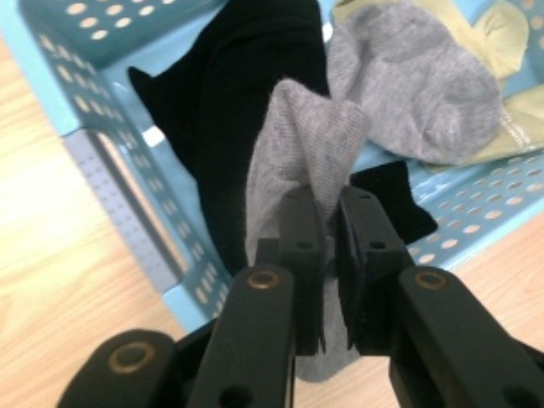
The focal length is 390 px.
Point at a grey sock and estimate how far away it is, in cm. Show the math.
Location: (423, 88)
Opposite edges: (345, 20), (476, 152)
Span in pixels = √((476 - 345)² + (152 - 20)²) = 186 px
Physical span ≈ 12.1 cm
Depth = focal length × physical span / span in pixels = 390 × 12.1 / 186 = 25.4 cm
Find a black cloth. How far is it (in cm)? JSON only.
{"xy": [258, 45], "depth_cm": 23.3}
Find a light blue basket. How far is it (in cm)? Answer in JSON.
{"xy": [86, 27], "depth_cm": 20.5}
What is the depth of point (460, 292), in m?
0.067
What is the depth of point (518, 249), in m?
0.294
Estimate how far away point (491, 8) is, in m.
0.271
